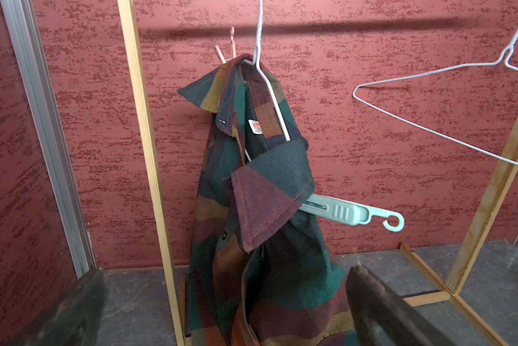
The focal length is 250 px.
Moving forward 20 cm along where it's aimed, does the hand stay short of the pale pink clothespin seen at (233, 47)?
Yes
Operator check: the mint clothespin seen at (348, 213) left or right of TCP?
right
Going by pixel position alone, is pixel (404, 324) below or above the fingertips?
Below
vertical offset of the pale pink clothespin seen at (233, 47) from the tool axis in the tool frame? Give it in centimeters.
up: 1.3
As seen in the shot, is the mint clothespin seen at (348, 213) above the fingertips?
Yes
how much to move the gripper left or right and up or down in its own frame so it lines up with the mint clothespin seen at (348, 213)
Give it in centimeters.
right: 8.2 / down: 3.2
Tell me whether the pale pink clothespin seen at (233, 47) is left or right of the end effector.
right
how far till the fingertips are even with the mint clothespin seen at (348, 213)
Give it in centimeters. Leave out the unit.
6.7
